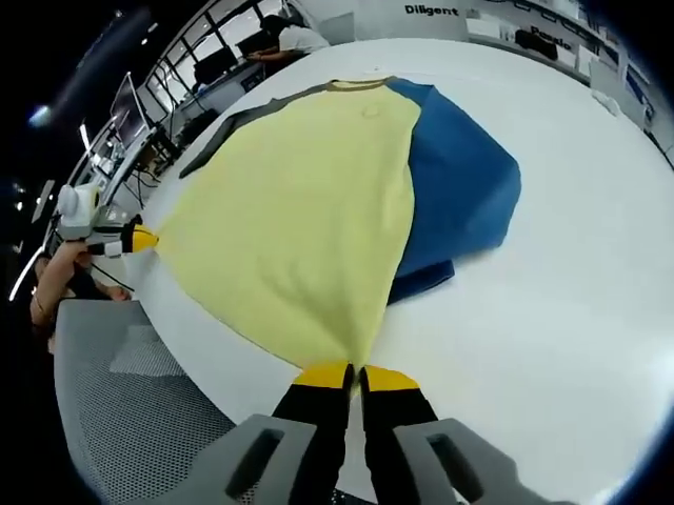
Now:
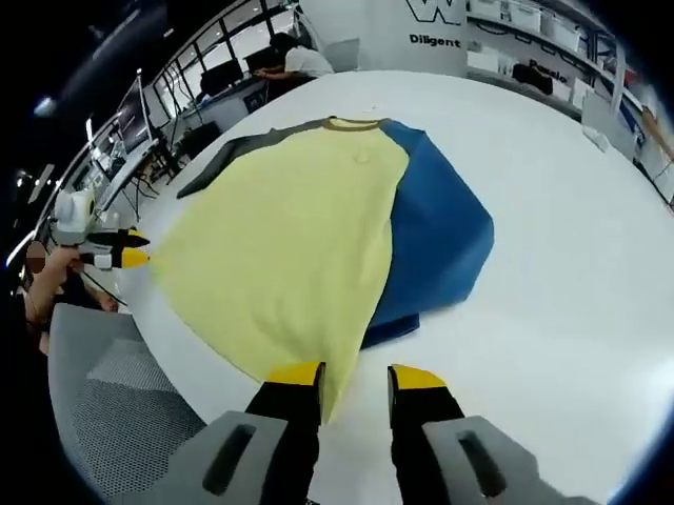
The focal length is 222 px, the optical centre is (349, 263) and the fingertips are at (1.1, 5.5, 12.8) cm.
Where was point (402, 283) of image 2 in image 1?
[429, 229]
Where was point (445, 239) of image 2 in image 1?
[470, 183]
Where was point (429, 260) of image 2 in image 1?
[456, 203]
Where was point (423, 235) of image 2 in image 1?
[446, 178]
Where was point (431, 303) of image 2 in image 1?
[463, 248]
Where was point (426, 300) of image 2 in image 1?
[457, 245]
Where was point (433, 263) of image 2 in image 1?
[461, 206]
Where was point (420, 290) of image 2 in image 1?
[449, 236]
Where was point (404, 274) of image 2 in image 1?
[430, 219]
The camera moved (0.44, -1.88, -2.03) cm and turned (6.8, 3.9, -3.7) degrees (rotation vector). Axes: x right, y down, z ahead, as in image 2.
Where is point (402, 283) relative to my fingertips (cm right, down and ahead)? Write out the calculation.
Match in image 1: (429, 229)
Lens distortion: too large to triangulate
Depth by eye ≈ 17.7 cm
Right of the camera = (x - centre x) * depth / focal length = (402 - 349) * 17.7 / 222 = 4.2 cm
Down from the camera = (y - centre y) * depth / focal length = (283 - 263) * 17.7 / 222 = 1.6 cm
From the fingertips = (right, down, depth) - fingertips = (4.2, 1.6, 17.7) - (1.1, 5.5, 12.8) = (3.1, -3.9, 4.9) cm
If I closed now, would that point be between the fingertips? no
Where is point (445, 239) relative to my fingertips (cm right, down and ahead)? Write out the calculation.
Match in image 1: (470, 183)
Lens distortion: too large to triangulate
Depth by eye ≈ 18.6 cm
Right of the camera ≈ 8.7 cm
Down from the camera ≈ -2.2 cm
From the fingertips = (right, down, depth) - fingertips = (8.7, -2.2, 18.6) - (1.1, 5.5, 12.8) = (7.6, -7.7, 5.8) cm
If I closed now, would that point be between the fingertips? no
